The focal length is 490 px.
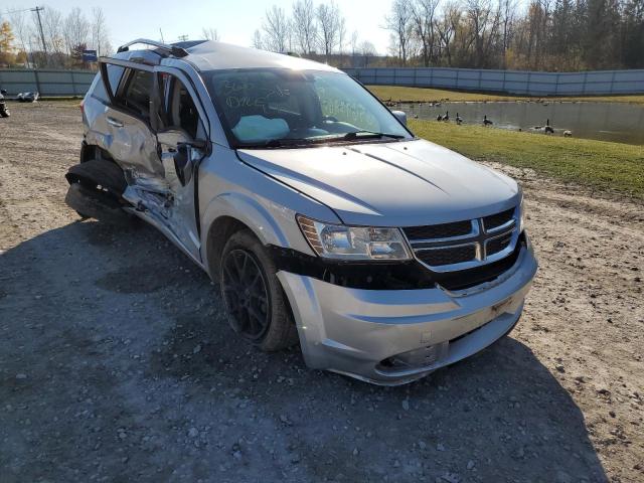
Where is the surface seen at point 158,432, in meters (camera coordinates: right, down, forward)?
(-0.87, 1.02, 2.63)

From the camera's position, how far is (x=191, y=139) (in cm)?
361

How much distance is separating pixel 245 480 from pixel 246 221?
1.42 m

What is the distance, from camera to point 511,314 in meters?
3.09

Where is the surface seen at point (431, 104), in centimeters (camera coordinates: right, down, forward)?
(828, -1042, 3731)

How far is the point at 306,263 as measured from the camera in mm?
2623

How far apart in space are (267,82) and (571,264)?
3370 mm

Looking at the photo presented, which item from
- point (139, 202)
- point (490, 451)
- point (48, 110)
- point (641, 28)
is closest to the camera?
point (490, 451)

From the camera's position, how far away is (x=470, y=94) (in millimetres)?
51469

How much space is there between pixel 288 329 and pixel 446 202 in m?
1.20

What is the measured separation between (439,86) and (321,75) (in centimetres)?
5942

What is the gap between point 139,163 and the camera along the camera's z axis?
480 cm

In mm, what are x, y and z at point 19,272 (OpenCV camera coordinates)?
(-2827, 287, 4598)

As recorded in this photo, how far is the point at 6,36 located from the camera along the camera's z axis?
7081 cm

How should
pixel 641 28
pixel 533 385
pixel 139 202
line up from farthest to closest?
pixel 641 28, pixel 139 202, pixel 533 385

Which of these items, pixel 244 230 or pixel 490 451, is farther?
pixel 244 230

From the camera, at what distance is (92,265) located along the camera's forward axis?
4801mm

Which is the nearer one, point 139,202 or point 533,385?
point 533,385

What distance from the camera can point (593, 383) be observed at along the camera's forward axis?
10.0 feet

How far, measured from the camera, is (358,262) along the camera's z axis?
8.29 feet

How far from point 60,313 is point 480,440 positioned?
10.5ft

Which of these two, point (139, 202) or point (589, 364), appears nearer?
point (589, 364)

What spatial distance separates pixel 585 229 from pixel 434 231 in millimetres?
4047
